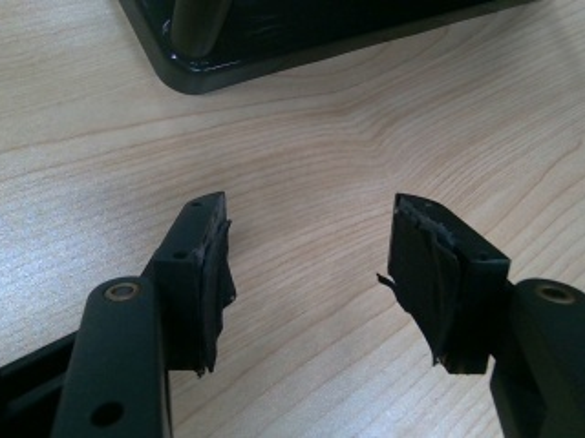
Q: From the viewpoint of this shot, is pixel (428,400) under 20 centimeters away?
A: Yes.
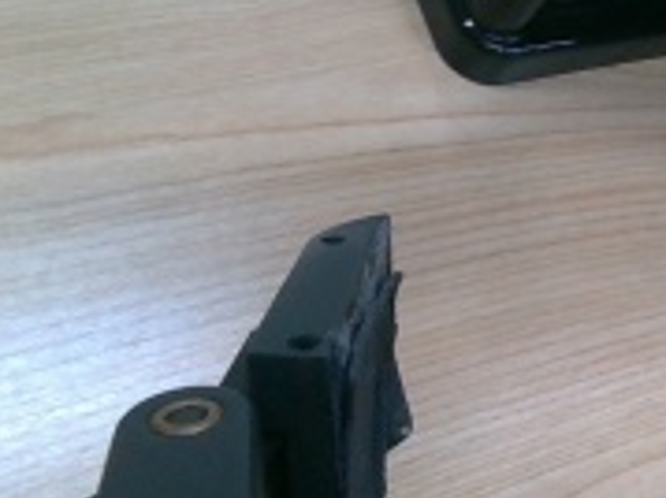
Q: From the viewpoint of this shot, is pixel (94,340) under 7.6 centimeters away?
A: No.
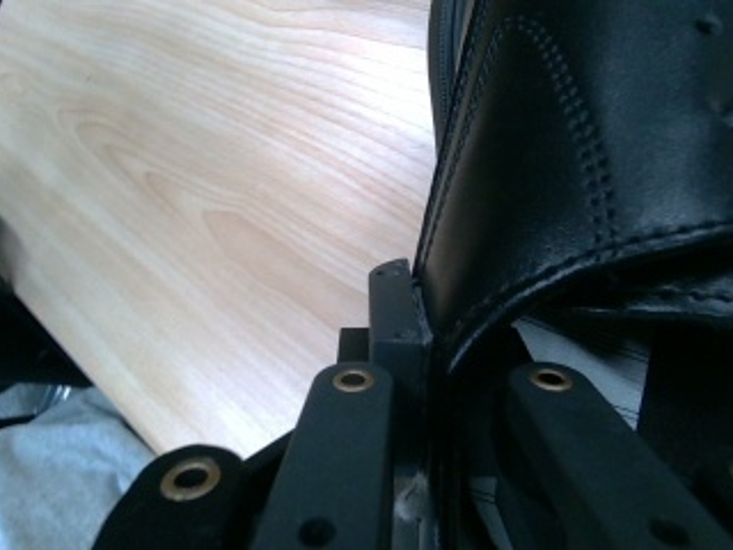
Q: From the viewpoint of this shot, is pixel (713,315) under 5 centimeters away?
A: No.
